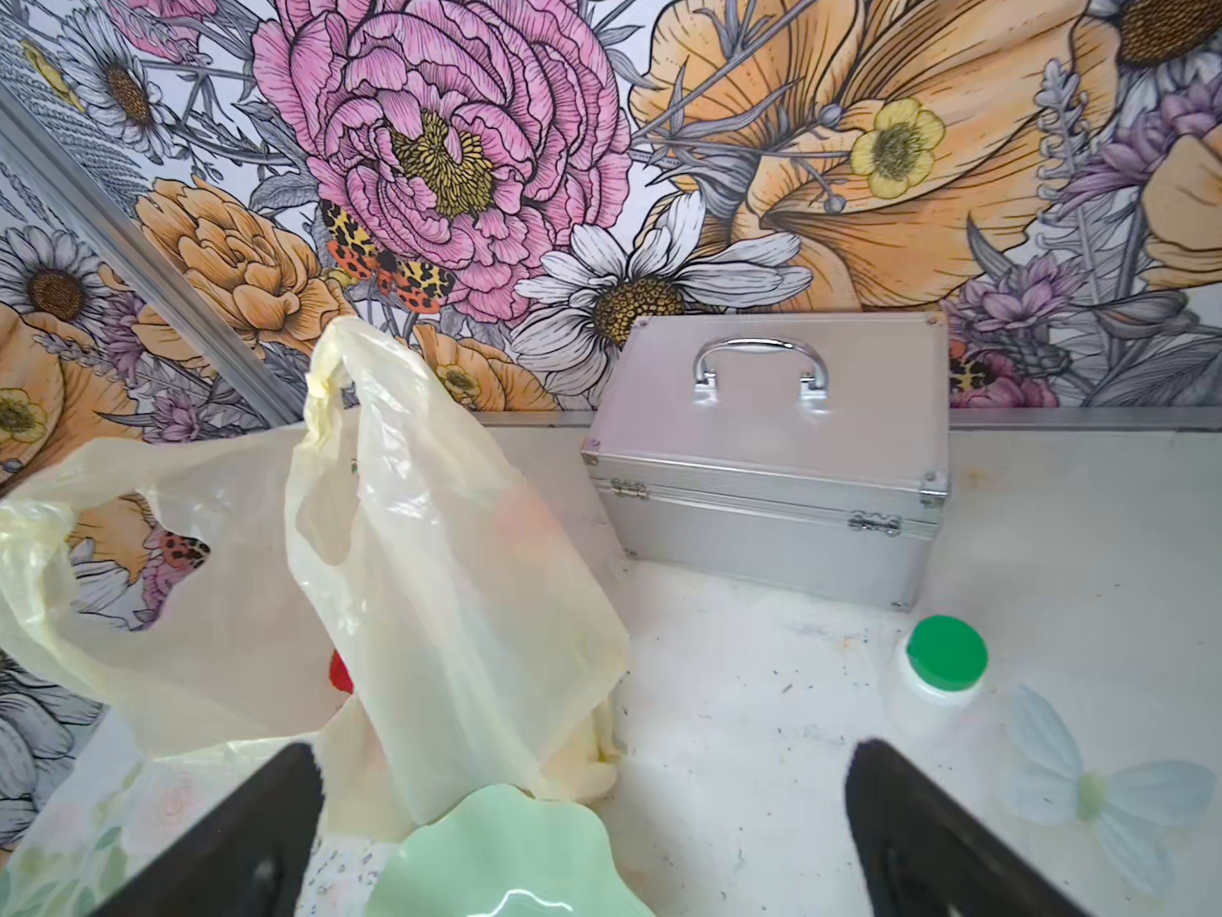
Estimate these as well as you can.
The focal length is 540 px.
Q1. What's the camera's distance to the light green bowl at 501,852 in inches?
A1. around 15.7 in

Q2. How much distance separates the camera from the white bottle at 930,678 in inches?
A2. around 12.8 in

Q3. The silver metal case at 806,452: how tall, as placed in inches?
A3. around 6.7 in

